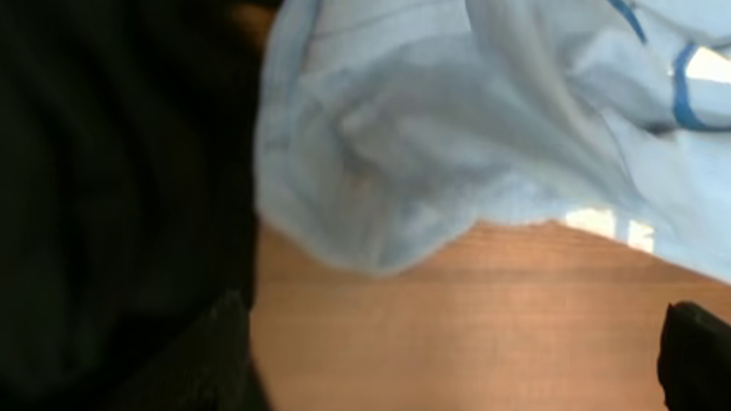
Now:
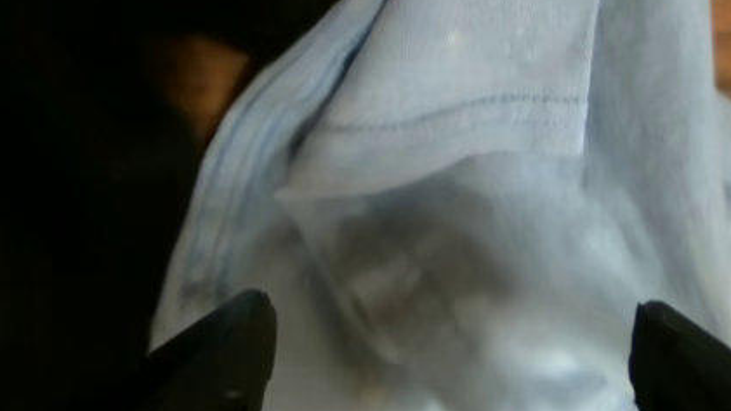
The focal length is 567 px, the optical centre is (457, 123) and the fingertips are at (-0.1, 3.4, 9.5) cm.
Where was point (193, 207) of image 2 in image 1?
[261, 97]
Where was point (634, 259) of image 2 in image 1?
[519, 93]
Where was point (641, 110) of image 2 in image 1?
out of view
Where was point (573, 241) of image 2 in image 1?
[480, 87]
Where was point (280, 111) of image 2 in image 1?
[293, 35]
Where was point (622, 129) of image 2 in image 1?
[480, 10]
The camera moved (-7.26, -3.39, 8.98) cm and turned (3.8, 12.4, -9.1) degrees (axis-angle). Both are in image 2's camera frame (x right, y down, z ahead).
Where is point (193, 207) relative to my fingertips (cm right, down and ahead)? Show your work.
Match in image 1: (261, 97)
Lens distortion: small
With the camera's turn undone = (261, 97) rotated by (-3.8, -12.4, 9.1) degrees = (116, 90)
Parallax in y = 90 - 207 = -117 px
Pixels from centre = 90 - 123 = -33 px
Depth = (focal length * move down - pixels from centre * move ahead) / parallax = (567 * (-3.39) - (-33) * 8.98) / (-117) = (-1922.13 - (-296.34)) / (-117) = -1625.79 / (-117) = 13.9 cm
Right of the camera = (x - centre x) * depth / focal length = (193 - 457) * 13.9 / 567 = -6.5 cm
Down from the camera = (y - centre y) * depth / focal length = (207 - 123) * 13.9 / 567 = 2.1 cm
From the fingertips = (right, down, depth) - fingertips = (-6.5, 2.1, 13.9) - (-0.1, 3.4, 9.5) = (-6.4, -1.3, 4.4) cm
Between the fingers? no
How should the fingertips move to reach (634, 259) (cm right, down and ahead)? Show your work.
Match in image 1: (519, 93)
Lens distortion: small
With the camera's turn undone = (519, 93) rotated by (-3.8, -12.4, 9.1) degrees = (397, 131)
Parallax in x = 397 - 634 = -237 px
Pixels from centre = 397 - 457 = -60 px
Depth = (focal length * move right - pixels from centre * move ahead) / parallax = (567 * (-7.26) - (-60) * 8.98) / (-237) = (-4116.42 - (-538.8)) / (-237) = -3577.62 / (-237) = 15.1 cm
Right of the camera = (x - centre x) * depth / focal length = (634 - 457) * 15.1 / 567 = 4.7 cm
Down from the camera = (y - centre y) * depth / focal length = (259 - 123) * 15.1 / 567 = 3.6 cm
From the fingertips = (right, down, depth) - fingertips = (4.7, 3.6, 15.1) - (-0.1, 3.4, 9.5) = (4.8, 0.2, 5.6) cm
Between the fingers? no
